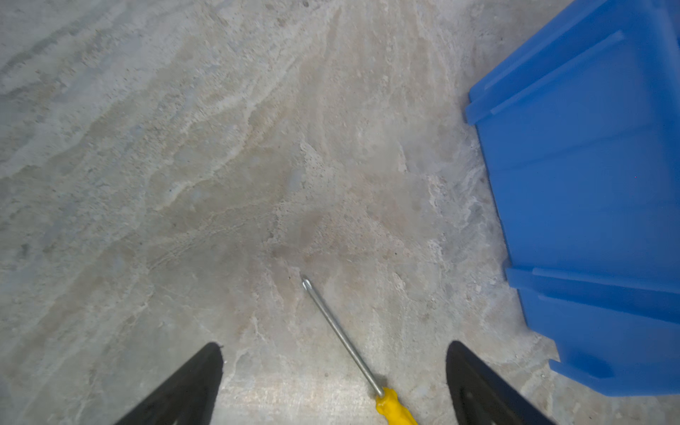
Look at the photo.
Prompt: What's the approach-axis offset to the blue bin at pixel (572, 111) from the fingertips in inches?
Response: 3 in.

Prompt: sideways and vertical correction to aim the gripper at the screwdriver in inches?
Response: Right 2 in / down 4 in.

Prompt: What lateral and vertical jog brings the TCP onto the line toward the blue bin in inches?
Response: Right 6 in / up 3 in.

